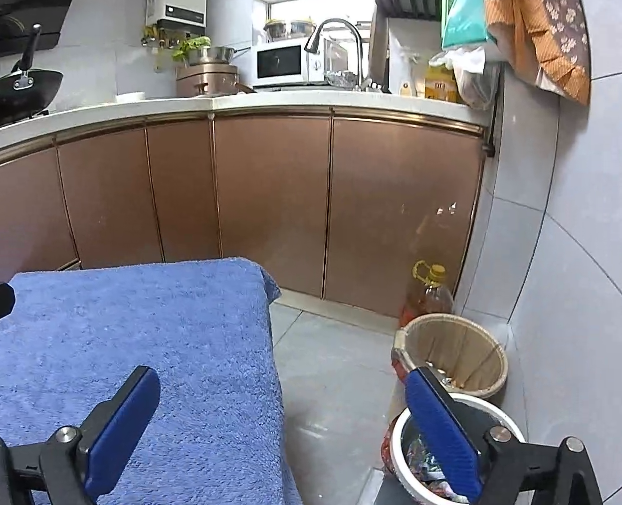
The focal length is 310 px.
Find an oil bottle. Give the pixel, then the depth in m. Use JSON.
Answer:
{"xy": [429, 293], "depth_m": 0.838}

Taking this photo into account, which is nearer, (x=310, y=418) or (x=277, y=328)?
(x=310, y=418)

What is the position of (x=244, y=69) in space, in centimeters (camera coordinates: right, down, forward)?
(-32.8, -100.0, 141.8)

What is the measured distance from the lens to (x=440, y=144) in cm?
76.9

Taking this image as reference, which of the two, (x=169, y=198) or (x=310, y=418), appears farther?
(x=169, y=198)

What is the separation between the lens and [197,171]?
101.0 centimetres

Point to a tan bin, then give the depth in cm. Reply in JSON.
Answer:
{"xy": [458, 355], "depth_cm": 73.6}

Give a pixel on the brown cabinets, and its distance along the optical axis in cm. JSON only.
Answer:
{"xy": [267, 206], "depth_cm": 106.3}

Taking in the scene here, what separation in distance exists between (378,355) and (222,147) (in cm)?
91.7

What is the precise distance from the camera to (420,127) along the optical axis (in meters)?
0.774

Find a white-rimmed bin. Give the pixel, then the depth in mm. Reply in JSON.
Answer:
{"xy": [407, 477], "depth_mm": 317}

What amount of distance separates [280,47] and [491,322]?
58.78 inches

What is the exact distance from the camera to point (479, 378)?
2.153 feet

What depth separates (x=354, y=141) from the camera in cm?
86.5

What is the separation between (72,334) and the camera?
1.077 feet

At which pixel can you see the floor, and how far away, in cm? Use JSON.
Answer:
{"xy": [328, 385], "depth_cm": 85.9}

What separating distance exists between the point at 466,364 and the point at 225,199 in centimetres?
98.2

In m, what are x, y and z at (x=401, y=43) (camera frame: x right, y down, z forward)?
(0.424, -0.947, 1.108)

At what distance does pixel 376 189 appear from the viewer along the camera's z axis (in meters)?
0.897

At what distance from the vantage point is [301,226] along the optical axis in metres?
1.043

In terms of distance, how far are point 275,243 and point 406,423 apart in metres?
0.807

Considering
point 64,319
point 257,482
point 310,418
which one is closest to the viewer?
point 257,482
